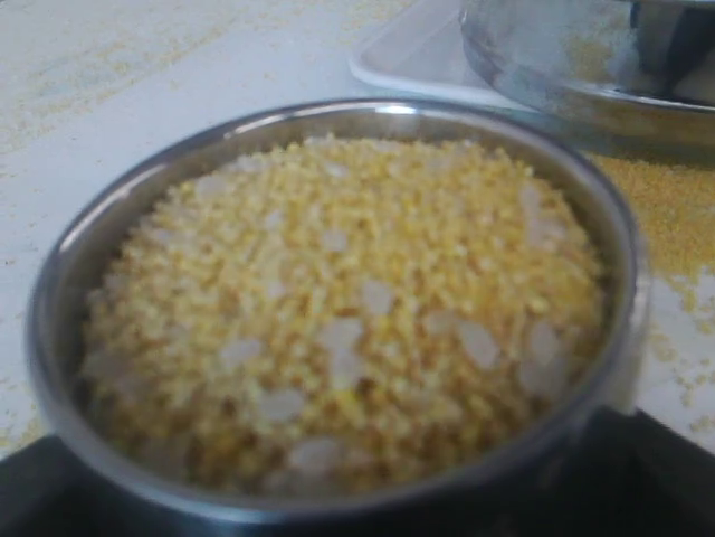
Which is farther from the spot the photo was taken from, pixel (661, 139) or pixel (187, 76)? -> Pixel (187, 76)
Given pixel (205, 424) and pixel (411, 68), return the one farther from the camera. -> Pixel (411, 68)
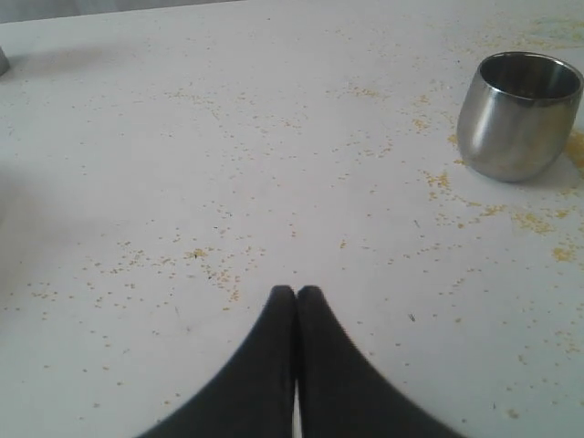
Which is farther from the spot the photo was taken from, pixel (495, 267) or pixel (483, 52)? -> Pixel (483, 52)
Given pixel (453, 109) and pixel (443, 237), return the one farther from the camera. -> Pixel (453, 109)
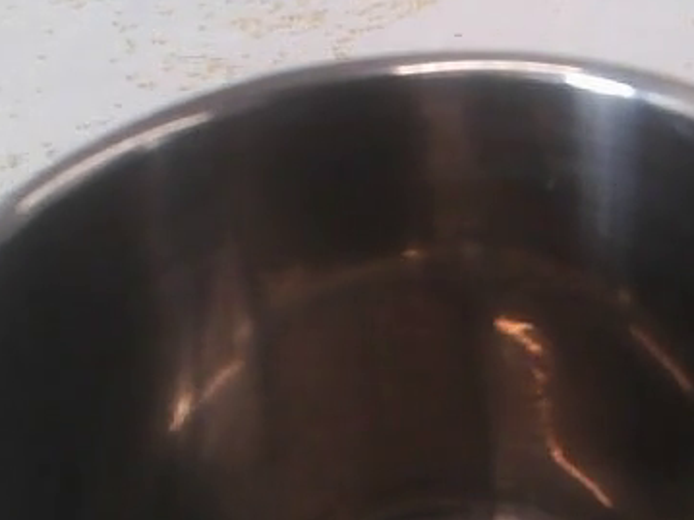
Which is farther from the spot the photo was taken from, pixel (78, 144) or pixel (196, 161)? -> Pixel (78, 144)
Given pixel (277, 256) and pixel (174, 10), return the one farther from the camera. -> Pixel (174, 10)
